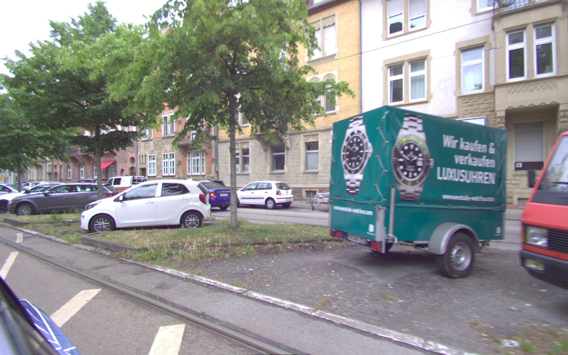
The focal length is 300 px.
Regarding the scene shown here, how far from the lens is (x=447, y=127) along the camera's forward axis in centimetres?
427

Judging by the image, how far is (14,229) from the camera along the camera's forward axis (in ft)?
31.2

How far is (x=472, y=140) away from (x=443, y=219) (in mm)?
1311

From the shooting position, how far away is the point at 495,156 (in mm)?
4641

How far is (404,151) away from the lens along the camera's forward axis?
3976 mm

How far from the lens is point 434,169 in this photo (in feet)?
13.8

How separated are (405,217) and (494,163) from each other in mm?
2007

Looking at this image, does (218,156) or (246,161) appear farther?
(246,161)

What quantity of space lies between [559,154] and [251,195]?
535 inches

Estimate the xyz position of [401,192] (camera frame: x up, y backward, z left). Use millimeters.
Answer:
(-207, -3922, -1613)

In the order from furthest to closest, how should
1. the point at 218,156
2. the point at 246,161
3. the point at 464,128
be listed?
the point at 246,161
the point at 218,156
the point at 464,128

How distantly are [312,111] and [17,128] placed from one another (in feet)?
57.6

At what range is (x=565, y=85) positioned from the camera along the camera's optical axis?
1104cm

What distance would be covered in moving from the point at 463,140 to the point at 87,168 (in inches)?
1678

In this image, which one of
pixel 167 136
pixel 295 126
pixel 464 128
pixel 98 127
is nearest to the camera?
pixel 464 128

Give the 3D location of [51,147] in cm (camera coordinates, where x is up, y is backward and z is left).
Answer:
(166, -1717, 1324)

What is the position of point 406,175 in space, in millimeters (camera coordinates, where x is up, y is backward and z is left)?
(6, -3936, -1689)

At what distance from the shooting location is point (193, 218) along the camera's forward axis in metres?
8.62

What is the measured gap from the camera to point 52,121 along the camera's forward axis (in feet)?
37.1

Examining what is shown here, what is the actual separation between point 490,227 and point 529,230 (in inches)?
63.0

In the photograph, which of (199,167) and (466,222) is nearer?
(466,222)

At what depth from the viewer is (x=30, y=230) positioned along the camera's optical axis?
9169 mm

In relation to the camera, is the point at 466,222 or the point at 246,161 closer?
the point at 466,222
